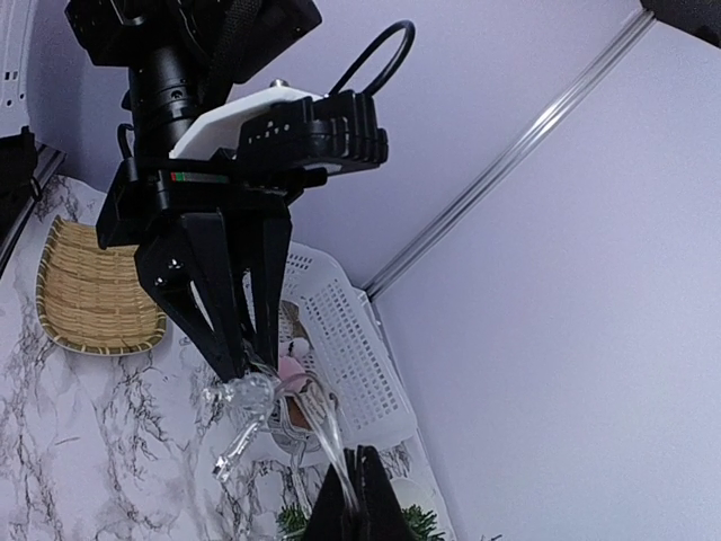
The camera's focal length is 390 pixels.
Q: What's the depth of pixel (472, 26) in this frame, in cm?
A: Approximately 55.0 centimeters
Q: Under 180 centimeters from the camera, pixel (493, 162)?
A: Yes
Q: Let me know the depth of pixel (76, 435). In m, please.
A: Approximately 0.303 meters
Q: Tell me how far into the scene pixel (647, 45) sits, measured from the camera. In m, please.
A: Approximately 0.542 meters
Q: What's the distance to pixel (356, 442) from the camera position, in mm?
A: Approximately 551 millimeters
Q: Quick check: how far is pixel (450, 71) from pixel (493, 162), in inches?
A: Approximately 9.3 inches
